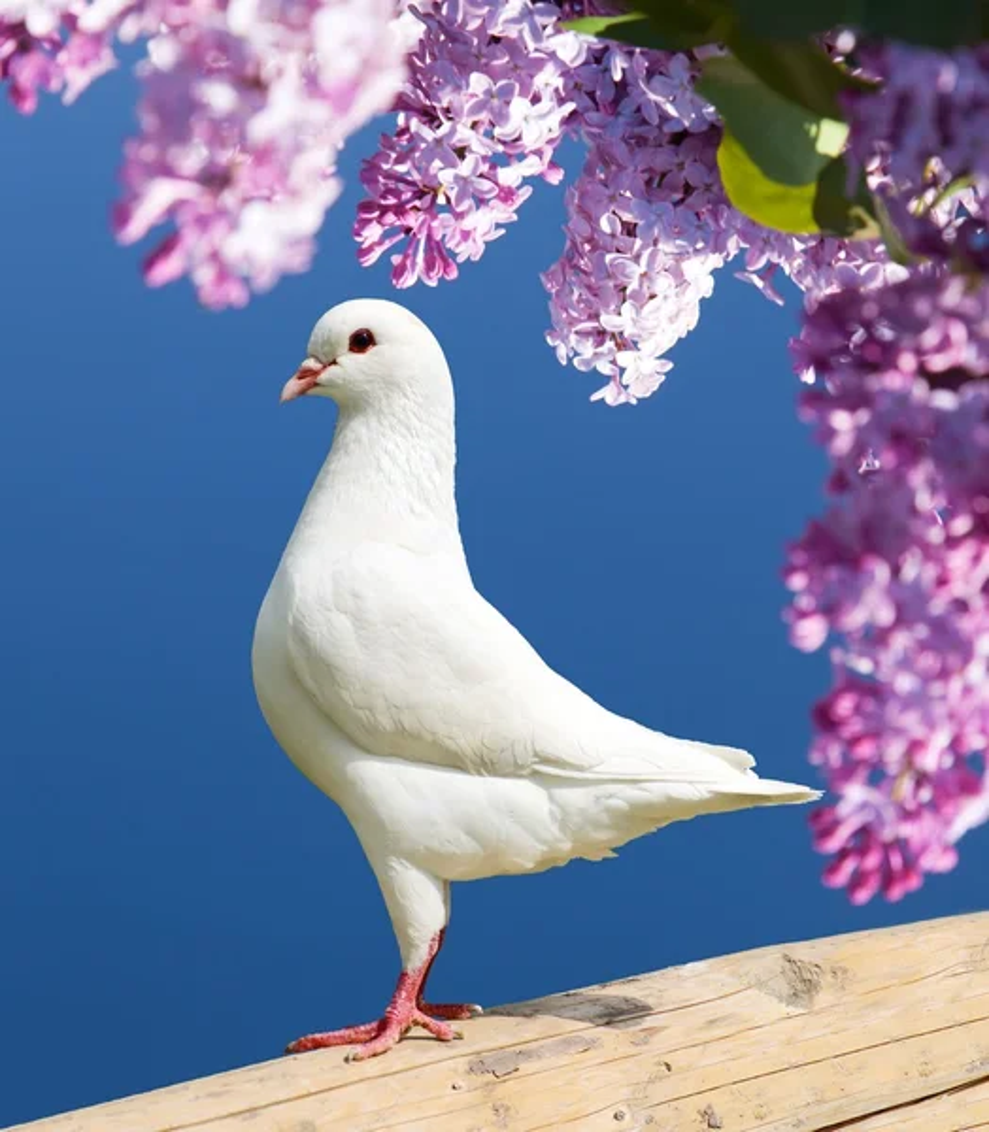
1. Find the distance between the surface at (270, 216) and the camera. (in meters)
That's 0.713 m.
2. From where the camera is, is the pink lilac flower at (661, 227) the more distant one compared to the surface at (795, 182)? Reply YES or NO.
YES
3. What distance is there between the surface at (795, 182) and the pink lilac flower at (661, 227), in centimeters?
Just about 16.8 cm.
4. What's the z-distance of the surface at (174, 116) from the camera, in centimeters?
Roughly 70.3 cm.
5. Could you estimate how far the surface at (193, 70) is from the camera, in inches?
27.8 in or so.
